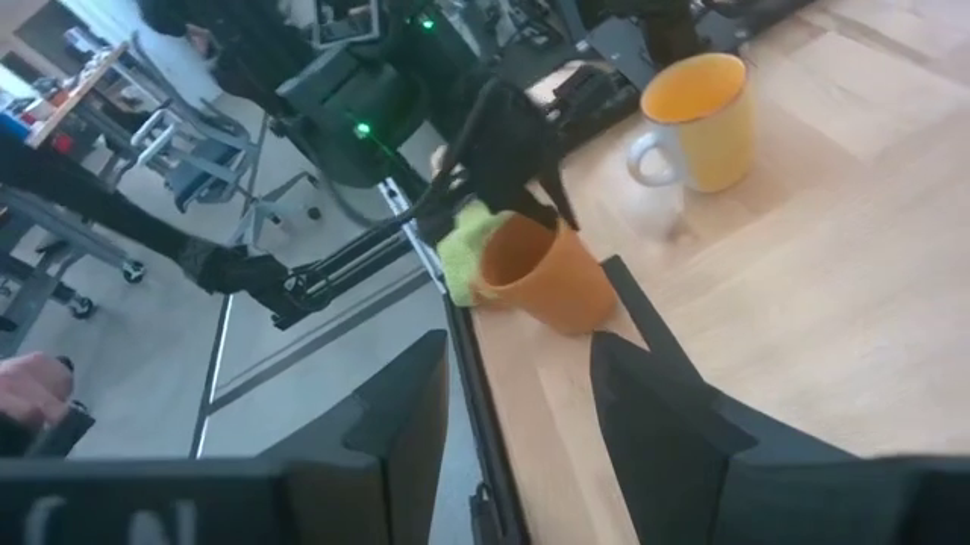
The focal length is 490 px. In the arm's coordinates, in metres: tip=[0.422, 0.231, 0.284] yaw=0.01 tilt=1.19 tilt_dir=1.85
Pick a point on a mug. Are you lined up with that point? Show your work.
Mug: at (547, 273)
Going straight down, the gripper lands at: (704, 521)
Gap right in the image ≈ -0.069 m
Gap up in the image ≈ 0.199 m
Image right, in the arm's axes = (cos(yaw), sin(yaw)) = (cos(0.01), sin(0.01)) = (1.000, 0.010)
Image up, in the arm's axes = (-sin(yaw), cos(yaw)) = (-0.010, 1.000)
Move = gap right · image right + gap up · image up = -0.069 · (1.000, 0.010) + 0.199 · (-0.010, 1.000) = (-0.071, 0.198) m
New position = tip + move = (0.422, 0.231) + (-0.071, 0.198) = (0.351, 0.429) m
Distance to move = √((-0.071)² + 0.198²) = 0.210 m
Lined up (within 0.02 m)? 0.210 ≥ 0.02, so no
